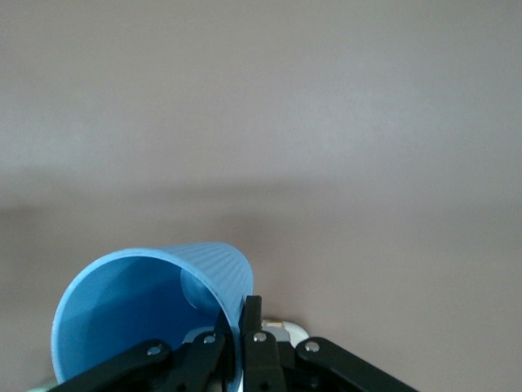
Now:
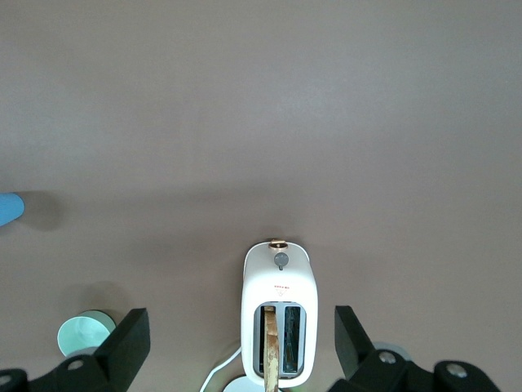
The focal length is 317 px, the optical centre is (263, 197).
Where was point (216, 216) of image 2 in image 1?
hidden
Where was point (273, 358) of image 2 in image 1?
out of view
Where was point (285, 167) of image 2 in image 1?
[287, 234]
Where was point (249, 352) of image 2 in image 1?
out of view
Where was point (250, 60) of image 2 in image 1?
[252, 109]
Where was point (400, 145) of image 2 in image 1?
[431, 217]
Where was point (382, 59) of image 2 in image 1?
[411, 113]
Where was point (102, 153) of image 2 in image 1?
[80, 204]
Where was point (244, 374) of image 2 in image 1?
out of view
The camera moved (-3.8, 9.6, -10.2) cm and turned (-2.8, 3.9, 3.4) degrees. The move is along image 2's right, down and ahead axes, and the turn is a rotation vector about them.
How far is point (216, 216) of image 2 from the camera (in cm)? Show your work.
In image 1: hidden, so can't triangulate
Depth by eye ≈ 67.0 cm
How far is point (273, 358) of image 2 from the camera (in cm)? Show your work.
In image 1: out of view, so can't triangulate
Depth by eye ≈ 48.3 cm
